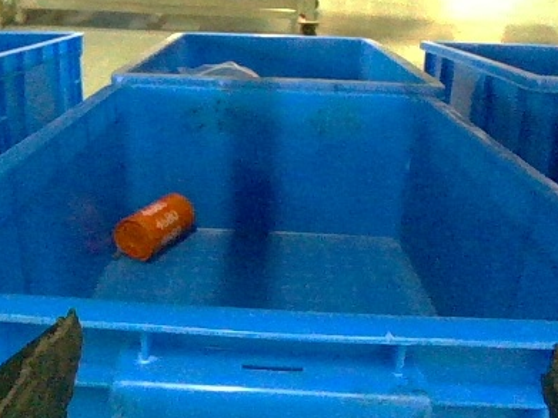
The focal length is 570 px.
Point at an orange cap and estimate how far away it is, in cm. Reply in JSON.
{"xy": [147, 231], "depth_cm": 54.3}
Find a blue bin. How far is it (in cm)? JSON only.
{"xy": [323, 367], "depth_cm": 18.8}
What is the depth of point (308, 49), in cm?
101.2
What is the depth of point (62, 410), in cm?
9.9
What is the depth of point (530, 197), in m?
0.332
